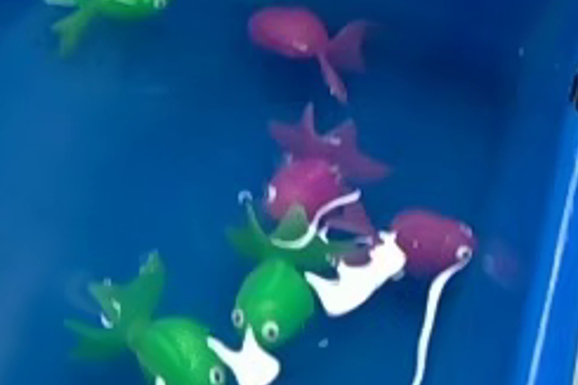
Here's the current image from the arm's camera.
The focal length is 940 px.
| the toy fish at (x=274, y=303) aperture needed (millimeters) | 18 |
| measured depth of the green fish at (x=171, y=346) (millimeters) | 208 |
